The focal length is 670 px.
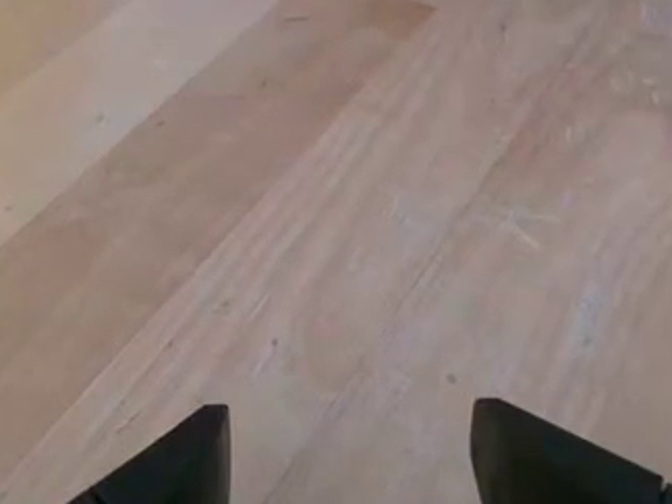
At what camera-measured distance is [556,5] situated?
0.234 metres

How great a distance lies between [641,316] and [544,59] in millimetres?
95

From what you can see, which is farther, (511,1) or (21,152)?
(511,1)

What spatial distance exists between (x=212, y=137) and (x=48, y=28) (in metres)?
0.085

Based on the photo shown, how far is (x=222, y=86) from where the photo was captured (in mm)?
207

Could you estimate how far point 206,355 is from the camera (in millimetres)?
145

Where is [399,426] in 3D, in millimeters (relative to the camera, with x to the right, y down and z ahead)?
(13, 35, 135)

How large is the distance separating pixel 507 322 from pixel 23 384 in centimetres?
10.7

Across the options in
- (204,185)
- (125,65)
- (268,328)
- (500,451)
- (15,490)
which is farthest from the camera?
(125,65)

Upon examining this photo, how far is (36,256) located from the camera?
162mm

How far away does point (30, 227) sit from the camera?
169 mm

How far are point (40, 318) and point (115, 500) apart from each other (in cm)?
9.4

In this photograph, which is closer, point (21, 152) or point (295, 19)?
point (21, 152)

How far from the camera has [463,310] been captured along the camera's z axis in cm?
15.4

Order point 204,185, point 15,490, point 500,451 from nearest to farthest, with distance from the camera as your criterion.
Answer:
point 500,451 < point 15,490 < point 204,185

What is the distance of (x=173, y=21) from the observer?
23.0 cm

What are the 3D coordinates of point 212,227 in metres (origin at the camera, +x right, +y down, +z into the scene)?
(-0.032, -0.006, 0.169)

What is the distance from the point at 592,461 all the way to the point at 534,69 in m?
0.155

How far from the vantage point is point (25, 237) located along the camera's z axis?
167mm

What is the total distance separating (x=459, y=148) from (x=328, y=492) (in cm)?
10.3

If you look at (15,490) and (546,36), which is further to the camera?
(546,36)

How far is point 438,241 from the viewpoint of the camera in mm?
167

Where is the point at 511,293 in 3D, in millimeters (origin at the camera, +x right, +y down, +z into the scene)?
(40, 10, 157)
